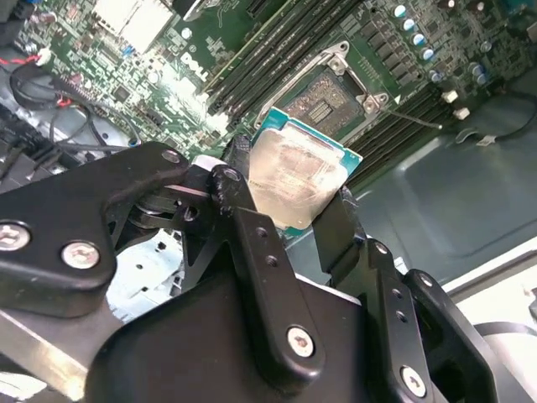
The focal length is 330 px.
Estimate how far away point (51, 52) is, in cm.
26.9
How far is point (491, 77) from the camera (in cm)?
27.2
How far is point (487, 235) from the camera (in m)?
0.210
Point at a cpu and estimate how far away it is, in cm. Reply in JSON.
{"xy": [298, 181], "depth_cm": 14.4}
